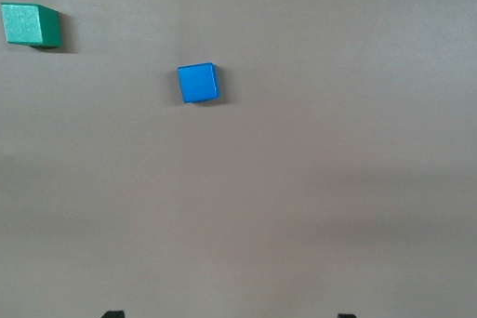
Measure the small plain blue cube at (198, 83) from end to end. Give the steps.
Real size ≈ 5.1 cm
Endpoints: (195, 64), (201, 101)
Apparent size = √((201 − 195)² + (101 − 64)²) = 37 px
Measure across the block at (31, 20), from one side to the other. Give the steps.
Real size ≈ 5.3 cm
Endpoints: (30, 45), (32, 3)
Apparent size = √((32 − 30)² + (45 − 3)²) = 42 px
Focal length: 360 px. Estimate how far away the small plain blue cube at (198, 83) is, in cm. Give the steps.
Depth = focal length × real size ÷ apparent size = 360 × 5.1 ÷ 37 = 49.6 cm
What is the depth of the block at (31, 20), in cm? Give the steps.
Depth = focal length × real size ÷ apparent size = 360 × 5.3 ÷ 42 = 45.4 cm
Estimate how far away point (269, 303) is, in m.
0.673
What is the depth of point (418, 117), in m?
0.581
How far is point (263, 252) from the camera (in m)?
0.641
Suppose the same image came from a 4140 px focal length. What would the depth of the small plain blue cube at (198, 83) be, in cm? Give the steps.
Depth = focal length × real size ÷ apparent size = 4140 × 5.1 ÷ 37 = 570.6 cm
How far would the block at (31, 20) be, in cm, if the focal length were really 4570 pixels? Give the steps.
Depth = focal length × real size ÷ apparent size = 4570 × 5.3 ÷ 42 = 576.7 cm
